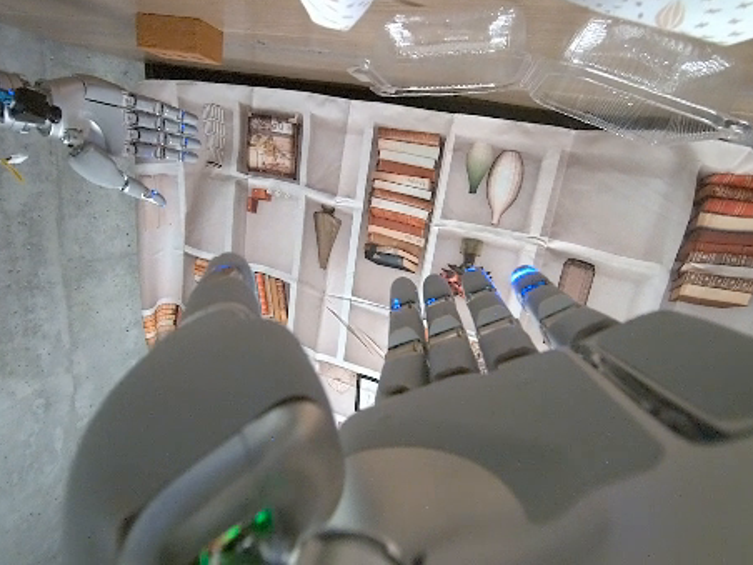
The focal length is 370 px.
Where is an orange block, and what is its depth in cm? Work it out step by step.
Location: (182, 35)
Edges: (135, 34), (224, 44)
Apparent size = √((224 − 135)² + (44 − 34)²) = 90 px
True size ≈ 11.5 cm
Depth = focal length × true size ÷ apparent size = 370 × 11.5 ÷ 90 = 47.3 cm
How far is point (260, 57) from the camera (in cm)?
63.4
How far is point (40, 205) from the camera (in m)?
0.910
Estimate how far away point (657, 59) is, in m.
0.281
